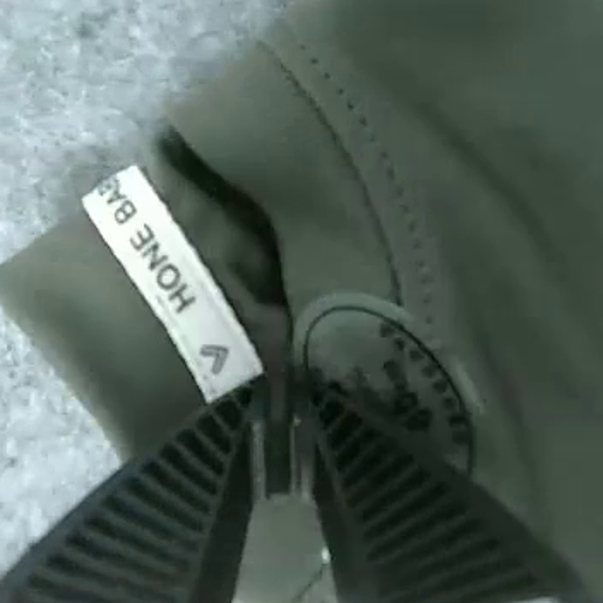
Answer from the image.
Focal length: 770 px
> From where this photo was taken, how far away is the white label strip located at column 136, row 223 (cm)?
12.7
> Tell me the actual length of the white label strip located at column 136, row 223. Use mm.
40
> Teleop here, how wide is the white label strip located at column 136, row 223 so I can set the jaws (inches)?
0.5
